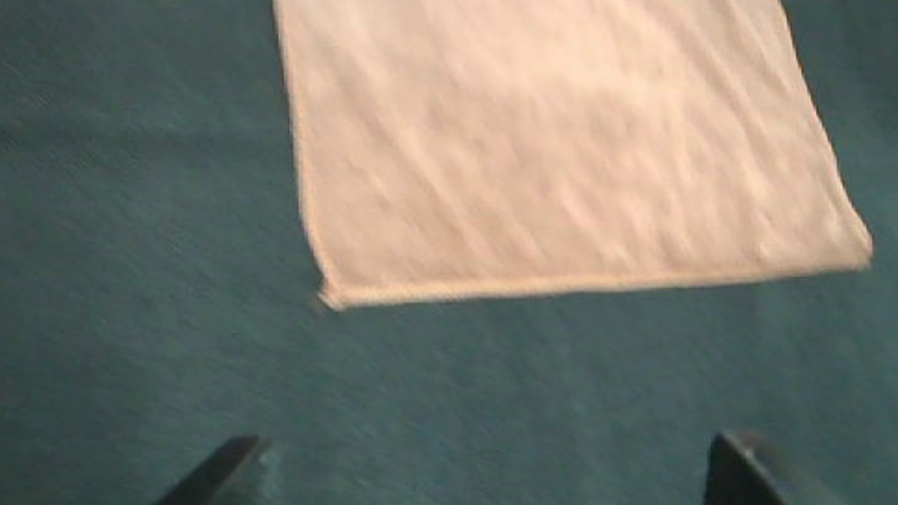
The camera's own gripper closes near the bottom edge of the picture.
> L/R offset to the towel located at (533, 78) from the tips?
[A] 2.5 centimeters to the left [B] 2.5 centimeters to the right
B
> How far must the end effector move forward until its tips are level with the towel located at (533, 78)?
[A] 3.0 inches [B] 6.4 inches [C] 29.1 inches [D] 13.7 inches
D
